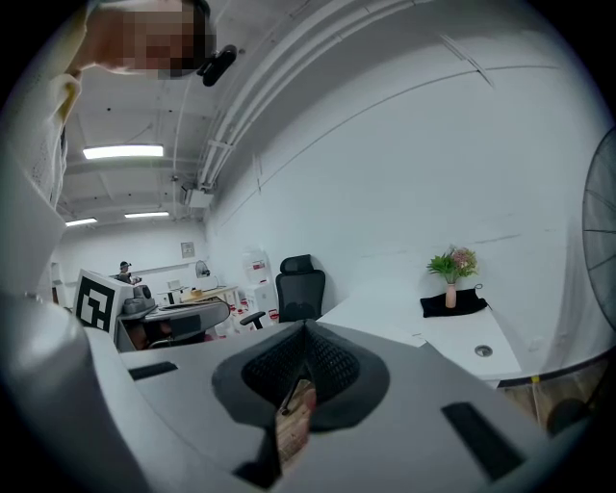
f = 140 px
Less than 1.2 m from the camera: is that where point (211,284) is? no
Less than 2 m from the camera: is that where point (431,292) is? yes
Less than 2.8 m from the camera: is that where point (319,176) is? yes
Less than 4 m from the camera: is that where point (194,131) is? yes
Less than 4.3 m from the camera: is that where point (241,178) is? yes
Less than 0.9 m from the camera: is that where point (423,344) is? yes
